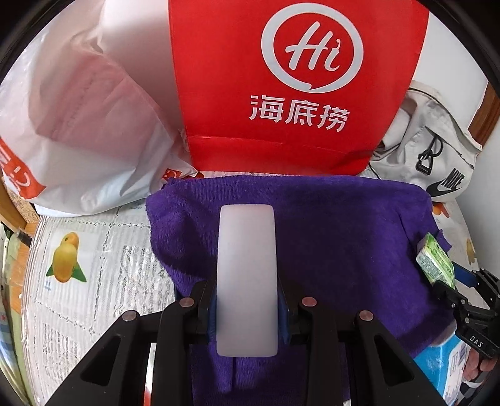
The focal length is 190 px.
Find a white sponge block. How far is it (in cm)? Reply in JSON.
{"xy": [247, 274], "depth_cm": 8.8}
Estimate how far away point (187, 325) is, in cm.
6.5
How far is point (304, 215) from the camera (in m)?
0.197
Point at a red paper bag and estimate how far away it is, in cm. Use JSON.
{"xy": [296, 84], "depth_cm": 12.9}
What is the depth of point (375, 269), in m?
0.172
